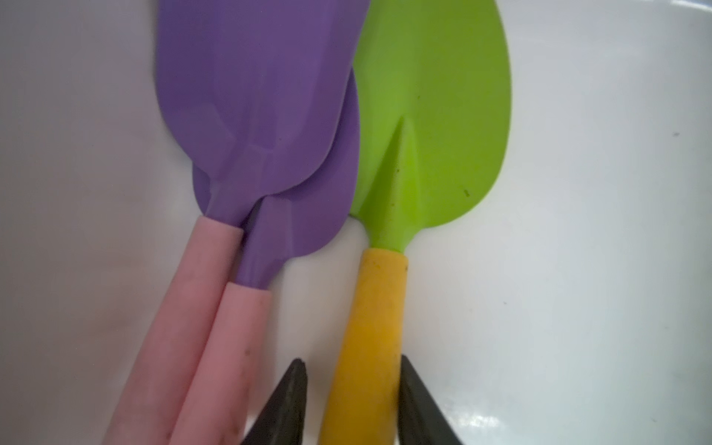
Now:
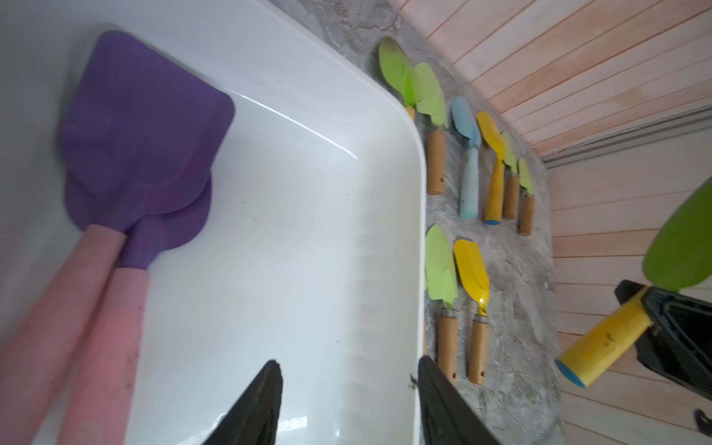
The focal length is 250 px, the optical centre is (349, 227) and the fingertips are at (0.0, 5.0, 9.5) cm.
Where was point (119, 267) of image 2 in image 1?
[230, 282]
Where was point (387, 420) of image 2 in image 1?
out of view
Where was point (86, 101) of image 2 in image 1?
[176, 40]
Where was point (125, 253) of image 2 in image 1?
[240, 258]
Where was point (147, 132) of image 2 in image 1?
[253, 59]
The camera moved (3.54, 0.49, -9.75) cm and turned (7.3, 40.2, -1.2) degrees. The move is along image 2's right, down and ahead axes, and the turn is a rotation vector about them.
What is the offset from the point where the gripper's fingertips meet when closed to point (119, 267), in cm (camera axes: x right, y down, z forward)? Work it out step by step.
Match in image 1: (230, 282)
Lens distortion: small
Corrected for the turn = (230, 282) rotated by (-7.3, -40.2, 1.2) degrees = (-243, 403)
Disparity in x = -243 - 119 = -362 px
Pixels from centre = -243 - 349 = -592 px
Depth = (focal length * move right - pixels from centre * move ahead) / disparity = (250 * 3.54 - (-592) * (-9.75)) / (-362) = (885 - 5772) / (-362) = -4887 / (-362) = 13.5 cm
Right of the camera: about -12.5 cm
Down from the camera: about 2.0 cm
From the fingertips = (right, down, depth) - fingertips = (-12.5, 2.0, 13.5) - (0.0, 5.0, 9.5) = (-12.5, -3.0, 4.0) cm
Between the fingers? no
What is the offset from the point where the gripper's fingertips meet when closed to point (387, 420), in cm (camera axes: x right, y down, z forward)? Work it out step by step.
Match in image 1: out of view, so can't triangulate
Depth: about 19.7 cm
Right of the camera: about 3.0 cm
Down from the camera: about 14.3 cm
From the fingertips = (right, down, depth) - fingertips = (3.0, 14.3, 19.7) - (0.0, 5.0, 9.5) = (3.0, 9.3, 10.2) cm
Between the fingers? no
